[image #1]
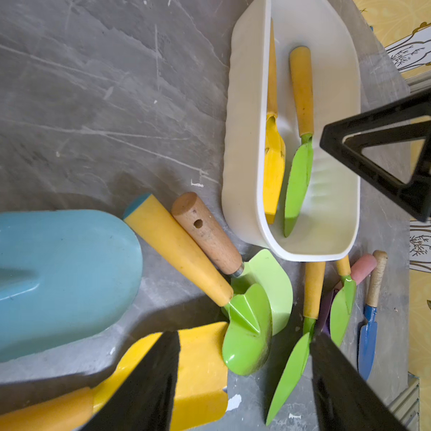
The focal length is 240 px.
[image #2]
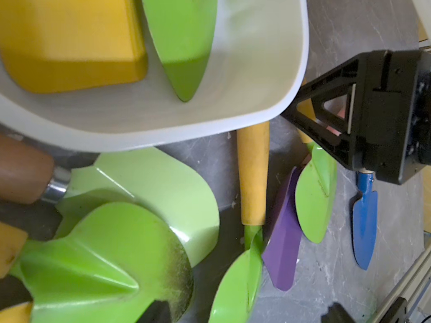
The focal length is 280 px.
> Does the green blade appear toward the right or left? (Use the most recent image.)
left
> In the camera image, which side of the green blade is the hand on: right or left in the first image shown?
left
